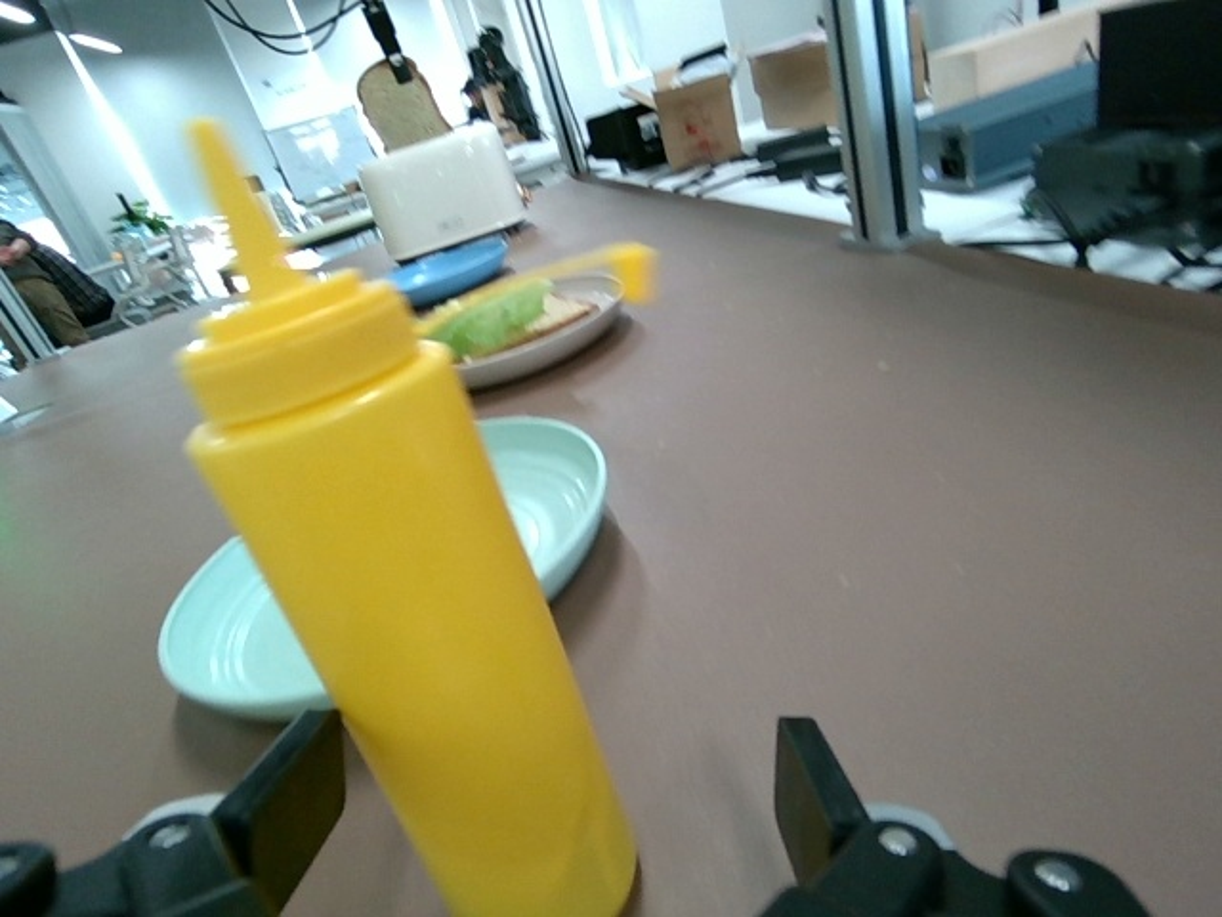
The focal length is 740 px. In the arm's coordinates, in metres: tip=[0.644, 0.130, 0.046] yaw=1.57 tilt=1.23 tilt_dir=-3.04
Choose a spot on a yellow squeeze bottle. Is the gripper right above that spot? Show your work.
Yellow squeeze bottle: pixel (337, 447)
Going straight down, the gripper lands at: (567, 730)
Gap right in the image ~ -0.005 m
Gap up in the image ~ -0.025 m, after correcting for the viewing angle (in raw pixels, the point is above the landing spot)
Image right, in the arm's axes = (cos(yaw), sin(yaw)) = (cos(1.57), sin(1.57)) = (0.001, 1.000)
Image up, in the arm's axes = (-sin(yaw), cos(yaw)) = (-1.000, 0.001)
Move = gap right * image right + gap up * image up = -0.005 * (0.001, 1.000) + (-0.025) * (-1.000, 0.001) = (0.025, -0.005) m
Target = tip + move = (0.644, 0.130) + (0.025, -0.005) = (0.669, 0.125) m
Length of the move = sqrt(0.025**2 + (-0.005)**2) = 0.025 m
Lined up (within 0.02 m)? 0.025 >= 0.02, so no
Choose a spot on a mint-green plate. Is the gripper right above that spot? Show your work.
Mint-green plate: pixel (231, 654)
Going straight down, the gripper lands at: (567, 730)
Gap right in the image ~ -0.160 m
Gap up in the image ~ 0.112 m
Image right, in the arm's axes = (cos(yaw), sin(yaw)) = (cos(1.57), sin(1.57)) = (0.001, 1.000)
Image up, in the arm's axes = (-sin(yaw), cos(yaw)) = (-1.000, 0.001)
Move = gap right * image right + gap up * image up = -0.160 * (0.001, 1.000) + 0.112 * (-1.000, 0.001) = (-0.112, -0.160) m
Target = tip + move = (0.644, 0.130) + (-0.112, -0.160) = (0.532, -0.030) m
Length of the move = sqrt((-0.112)**2 + (-0.160)**2) = 0.195 m
Lined up (within 0.02 m)? 0.195 >= 0.02, so no
